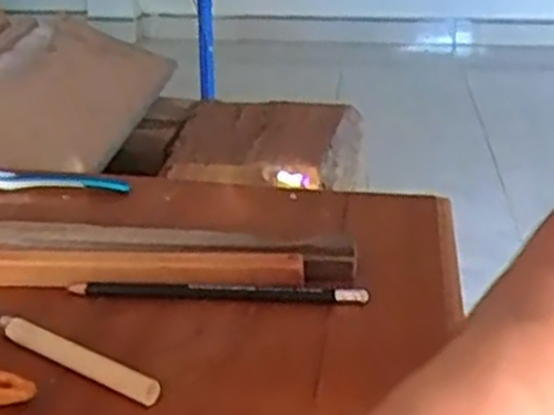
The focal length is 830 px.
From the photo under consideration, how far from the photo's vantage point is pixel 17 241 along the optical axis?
0.515 metres

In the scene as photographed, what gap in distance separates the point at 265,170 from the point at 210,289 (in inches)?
31.69

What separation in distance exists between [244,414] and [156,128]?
1.175 metres

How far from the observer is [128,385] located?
1.351 ft

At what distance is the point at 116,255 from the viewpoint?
506 millimetres

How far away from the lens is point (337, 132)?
146.2 cm

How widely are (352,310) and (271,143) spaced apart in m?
0.934

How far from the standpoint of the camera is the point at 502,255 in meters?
2.345

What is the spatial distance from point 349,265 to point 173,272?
0.350ft

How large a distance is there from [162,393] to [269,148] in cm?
100.5

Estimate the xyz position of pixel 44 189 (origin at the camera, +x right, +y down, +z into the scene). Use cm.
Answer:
(-18.0, -1.4, 63.1)

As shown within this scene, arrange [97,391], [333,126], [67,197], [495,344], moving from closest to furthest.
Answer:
[495,344] < [97,391] < [67,197] < [333,126]

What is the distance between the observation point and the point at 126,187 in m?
0.627

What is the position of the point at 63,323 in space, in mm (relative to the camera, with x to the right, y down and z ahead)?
(-124, 67, 478)

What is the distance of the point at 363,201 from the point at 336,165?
705 millimetres

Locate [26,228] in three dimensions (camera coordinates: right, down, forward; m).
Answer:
(-0.160, 0.014, 0.522)

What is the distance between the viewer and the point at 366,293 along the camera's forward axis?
490 millimetres

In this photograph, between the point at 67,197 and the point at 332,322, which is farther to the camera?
the point at 67,197

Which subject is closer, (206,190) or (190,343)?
(190,343)

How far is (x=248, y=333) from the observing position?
1.520 feet

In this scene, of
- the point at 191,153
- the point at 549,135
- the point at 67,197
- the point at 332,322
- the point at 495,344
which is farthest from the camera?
the point at 549,135

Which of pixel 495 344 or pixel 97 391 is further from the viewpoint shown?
pixel 97 391

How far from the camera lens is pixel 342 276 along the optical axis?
0.502 meters
